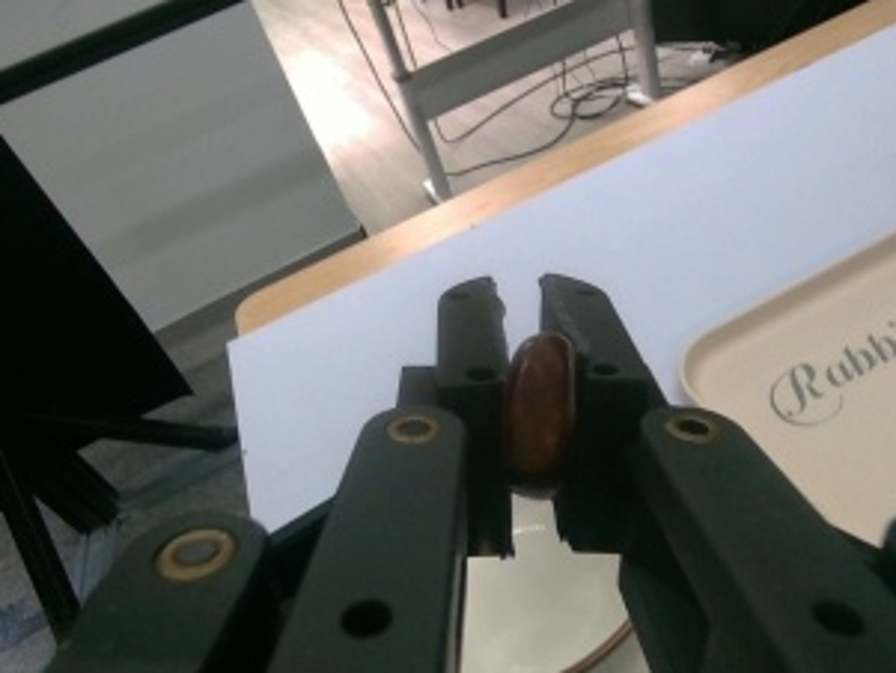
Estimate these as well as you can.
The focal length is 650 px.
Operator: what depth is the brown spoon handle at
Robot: From the viewpoint of this photo, the brown spoon handle is 3.4 inches away.
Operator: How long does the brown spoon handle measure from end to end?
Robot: The longest side of the brown spoon handle is approximately 0.9 inches.
